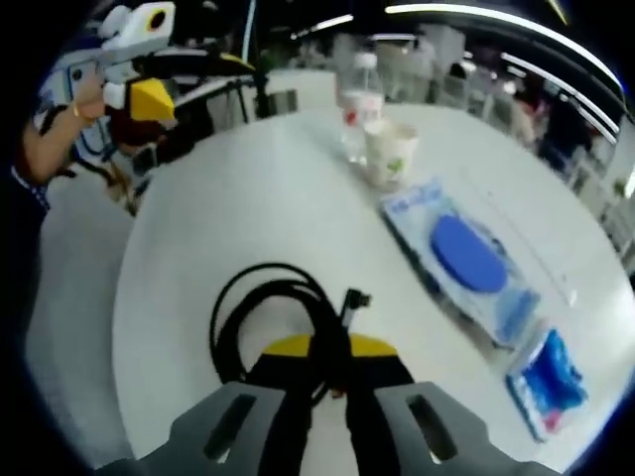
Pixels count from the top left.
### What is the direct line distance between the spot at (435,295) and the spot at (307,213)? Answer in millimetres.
That's roughly 166 mm.

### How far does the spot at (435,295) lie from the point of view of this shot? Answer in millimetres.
About 173 mm from the camera.

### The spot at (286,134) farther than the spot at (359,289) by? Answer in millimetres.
It's 236 mm deeper.

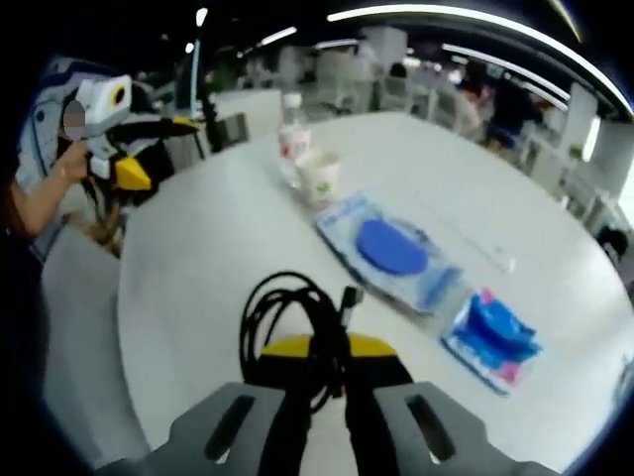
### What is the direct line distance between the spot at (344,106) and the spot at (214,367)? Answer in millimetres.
That's roughly 3108 mm.

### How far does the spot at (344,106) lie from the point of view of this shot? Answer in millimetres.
About 2504 mm from the camera.

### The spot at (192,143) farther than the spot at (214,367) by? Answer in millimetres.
It's 1143 mm deeper.

